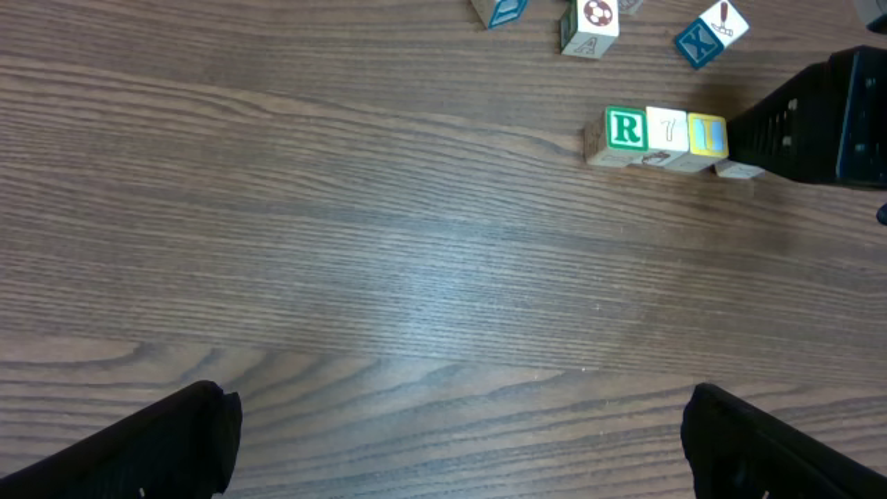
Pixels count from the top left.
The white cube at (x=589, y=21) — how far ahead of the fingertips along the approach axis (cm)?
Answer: The white cube at (x=589, y=21) is 27.3 centimeters ahead.
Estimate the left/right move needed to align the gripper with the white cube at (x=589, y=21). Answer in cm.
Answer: Maybe 9.9 centimeters right.
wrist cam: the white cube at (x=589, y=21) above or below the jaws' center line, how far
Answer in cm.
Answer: Target offset 7.8 centimeters up.
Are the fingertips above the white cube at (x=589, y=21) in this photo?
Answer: No.
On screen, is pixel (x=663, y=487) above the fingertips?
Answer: No.
